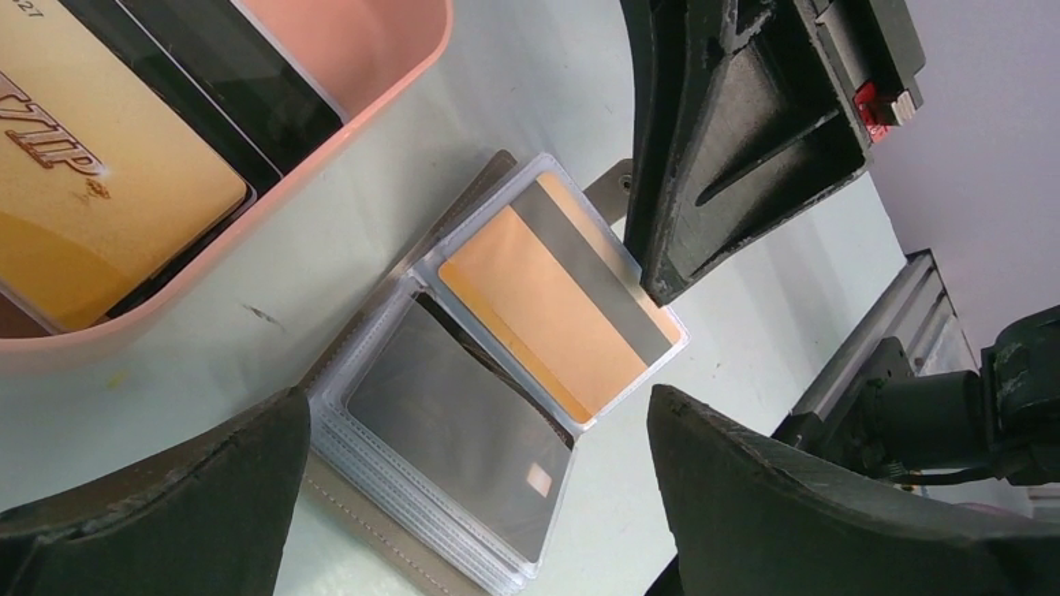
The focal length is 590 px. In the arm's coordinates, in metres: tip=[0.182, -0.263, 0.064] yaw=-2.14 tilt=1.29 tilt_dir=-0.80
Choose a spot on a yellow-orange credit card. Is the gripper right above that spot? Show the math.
Yellow-orange credit card: pixel (68, 185)
Spot straight below the gripper: (403, 421)
Error right in the image: about -0.093 m
Error up in the image: about 0.040 m
Image right, in the arm's axes = (cos(yaw), sin(yaw)) = (cos(-2.14), sin(-2.14)) = (-0.539, -0.842)
Image up, in the arm's axes = (-sin(yaw), cos(yaw)) = (0.842, -0.539)
Move = error right * image right + error up * image up = -0.093 * (-0.539, -0.842) + 0.040 * (0.842, -0.539) = (0.084, 0.057) m
Target = tip + move = (0.182, -0.263) + (0.084, 0.057) = (0.266, -0.206) m
Length of the move = sqrt(0.084^2 + 0.057^2) = 0.102 m
Lined up (within 0.02 m)? 0.102 >= 0.02, so no
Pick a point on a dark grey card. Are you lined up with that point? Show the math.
Dark grey card: pixel (445, 413)
Spot straight below the gripper: (403, 421)
Error right in the image: about 0.016 m
Error up in the image: about 0.004 m
Image right, in the arm's axes = (cos(yaw), sin(yaw)) = (cos(-2.14), sin(-2.14)) = (-0.539, -0.842)
Image up, in the arm's axes = (-sin(yaw), cos(yaw)) = (0.842, -0.539)
Move = error right * image right + error up * image up = 0.016 * (-0.539, -0.842) + 0.004 * (0.842, -0.539) = (-0.005, -0.016) m
Target = tip + move = (0.182, -0.263) + (-0.005, -0.016) = (0.177, -0.279) m
Length of the move = sqrt((-0.005)^2 + (-0.016)^2) = 0.017 m
Lined up (within 0.02 m)? 0.017 < 0.02, so yes
